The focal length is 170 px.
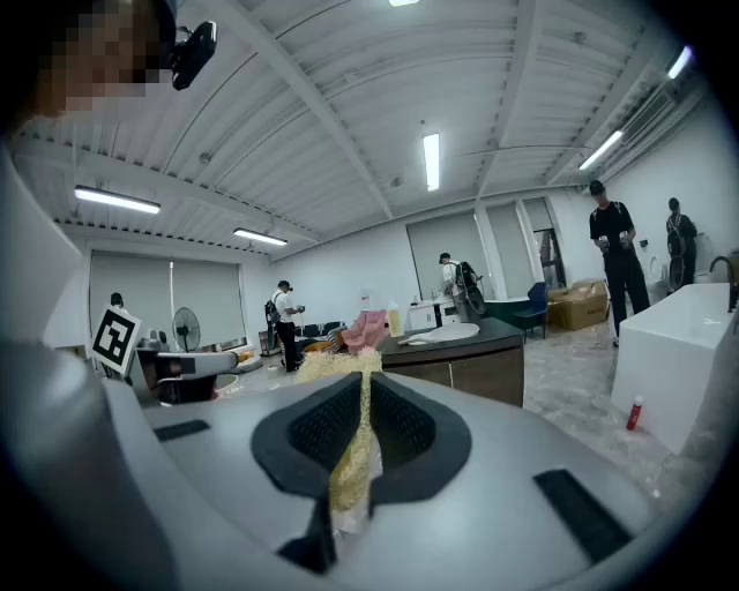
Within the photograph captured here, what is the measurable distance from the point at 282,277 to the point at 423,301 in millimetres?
3989

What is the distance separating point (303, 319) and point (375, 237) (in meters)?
2.918

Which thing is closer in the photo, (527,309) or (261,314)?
(527,309)

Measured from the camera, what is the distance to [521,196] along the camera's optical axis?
114.03 inches

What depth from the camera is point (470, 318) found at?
2.742 m

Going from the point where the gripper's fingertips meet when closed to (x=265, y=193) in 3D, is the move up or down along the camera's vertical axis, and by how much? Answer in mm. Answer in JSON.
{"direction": "up", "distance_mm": 1540}

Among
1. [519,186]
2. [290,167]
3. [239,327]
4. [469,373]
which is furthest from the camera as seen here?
[239,327]

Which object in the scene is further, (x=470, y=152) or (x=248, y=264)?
(x=248, y=264)

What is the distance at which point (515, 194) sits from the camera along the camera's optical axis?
2.945 metres

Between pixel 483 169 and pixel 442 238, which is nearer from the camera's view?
pixel 483 169

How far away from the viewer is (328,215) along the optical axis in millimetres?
3443

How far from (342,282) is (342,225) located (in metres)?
1.388

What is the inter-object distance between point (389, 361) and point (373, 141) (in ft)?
7.820

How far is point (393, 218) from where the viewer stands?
3714mm

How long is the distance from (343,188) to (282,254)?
120.83 inches

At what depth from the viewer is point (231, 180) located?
1777mm

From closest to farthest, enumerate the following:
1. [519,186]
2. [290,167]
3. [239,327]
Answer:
[290,167] < [519,186] < [239,327]

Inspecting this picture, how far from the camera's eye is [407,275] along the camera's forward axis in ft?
12.576

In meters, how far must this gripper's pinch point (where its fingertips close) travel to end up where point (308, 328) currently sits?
4.775

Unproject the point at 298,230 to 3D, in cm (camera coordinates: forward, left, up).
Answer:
(361.3, 156.2, 130.5)

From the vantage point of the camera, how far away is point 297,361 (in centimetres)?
306.1

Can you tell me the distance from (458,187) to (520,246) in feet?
6.088

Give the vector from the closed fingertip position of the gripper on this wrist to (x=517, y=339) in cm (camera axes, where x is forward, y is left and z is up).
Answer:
(59.1, -75.1, -20.2)

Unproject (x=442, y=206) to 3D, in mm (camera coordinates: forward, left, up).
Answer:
(3530, -1657, 1863)

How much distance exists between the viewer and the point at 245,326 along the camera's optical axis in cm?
411.9

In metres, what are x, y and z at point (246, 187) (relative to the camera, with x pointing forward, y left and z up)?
(2.022, 1.782, 1.479)

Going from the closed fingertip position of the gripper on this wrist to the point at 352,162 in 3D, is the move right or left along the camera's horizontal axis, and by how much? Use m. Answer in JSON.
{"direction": "left", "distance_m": 0.192}
